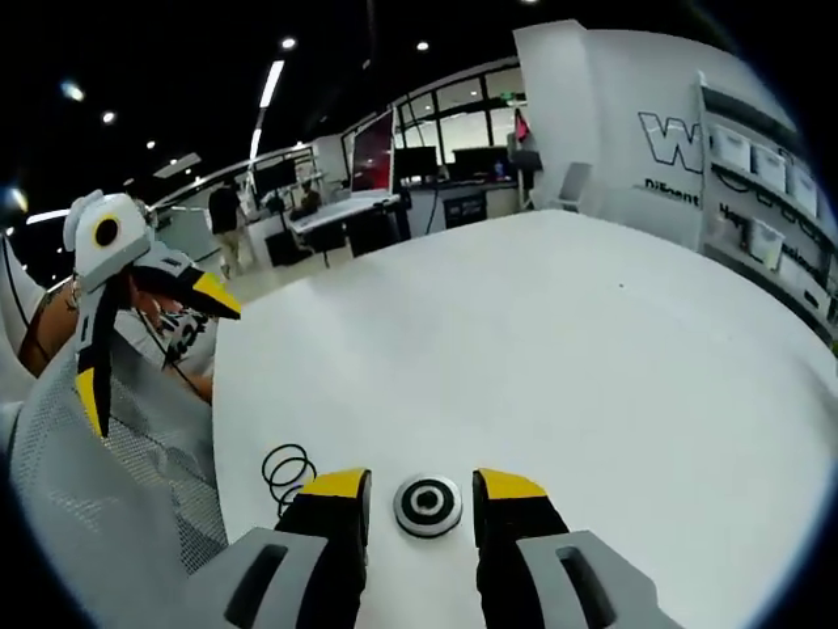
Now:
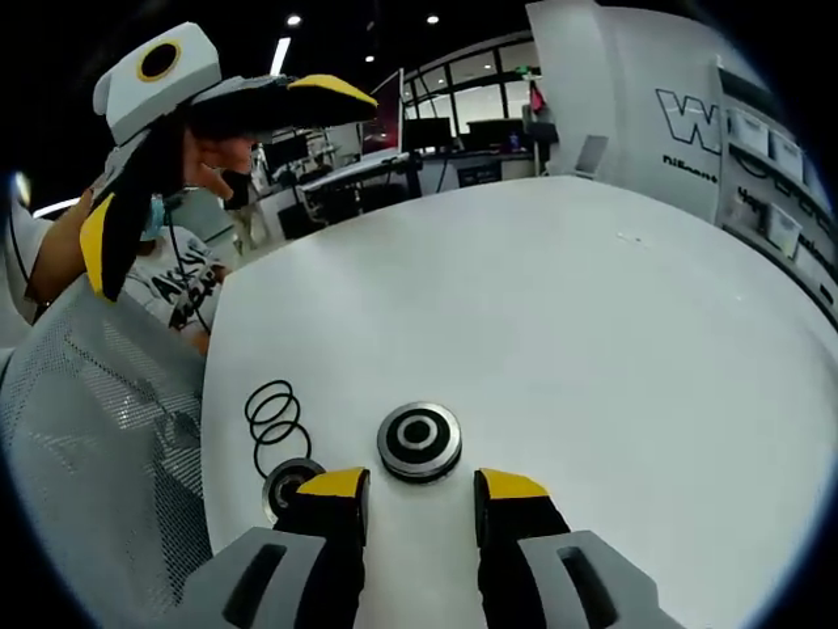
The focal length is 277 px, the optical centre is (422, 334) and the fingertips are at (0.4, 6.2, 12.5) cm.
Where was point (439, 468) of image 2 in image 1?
[446, 527]
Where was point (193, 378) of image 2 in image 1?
[200, 430]
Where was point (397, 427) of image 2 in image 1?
[410, 495]
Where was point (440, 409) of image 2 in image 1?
[446, 480]
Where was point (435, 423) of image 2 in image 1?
[442, 493]
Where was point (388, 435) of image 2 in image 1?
[402, 501]
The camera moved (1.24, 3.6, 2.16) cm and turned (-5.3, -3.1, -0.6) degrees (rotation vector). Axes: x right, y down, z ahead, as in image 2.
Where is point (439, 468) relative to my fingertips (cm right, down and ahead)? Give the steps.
Match in image 1: (446, 527)
Lens distortion: too large to triangulate
Estimated depth ≈ 11.7 cm
Right of the camera ≈ 0.8 cm
Down from the camera ≈ 6.2 cm
Offset = (right, down, depth) - fingertips = (0.8, 6.2, 11.7) - (0.4, 6.2, 12.5) = (0.4, 0.0, -0.8) cm
Between the fingers? yes
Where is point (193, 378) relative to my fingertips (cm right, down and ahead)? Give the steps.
Match in image 1: (200, 430)
Lens distortion: significant, but it mostly cancels in the depth
With the camera's turn undone = (200, 430) rotated by (5.3, 3.1, 0.6) degrees = (228, 397)
Disparity in x = 228 - 193 = 35 px
Pixels from centre = 228 - 422 = -194 px
Depth = (focal length * move right - pixels from centre * move ahead) / disparity = (277 * 1.24 - (-194) * 2.16) / 35 = (343.48 - (-419.04)) / 35 = 762.52 / 35 = 21.8 cm
Right of the camera ≈ -24.4 cm
Down from the camera ≈ 4.7 cm
Offset = (right, down, depth) - fingertips = (-24.4, 4.7, 21.8) - (0.4, 6.2, 12.5) = (-24.8, -1.5, 9.3) cm
Between the fingers? no
